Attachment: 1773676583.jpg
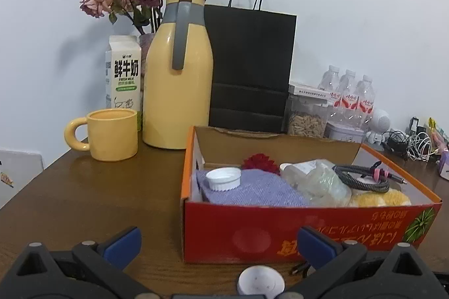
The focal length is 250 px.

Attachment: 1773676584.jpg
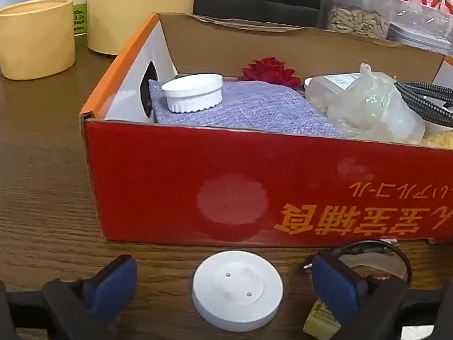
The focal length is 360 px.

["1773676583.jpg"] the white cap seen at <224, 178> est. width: 4cm
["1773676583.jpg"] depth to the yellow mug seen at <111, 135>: 38cm
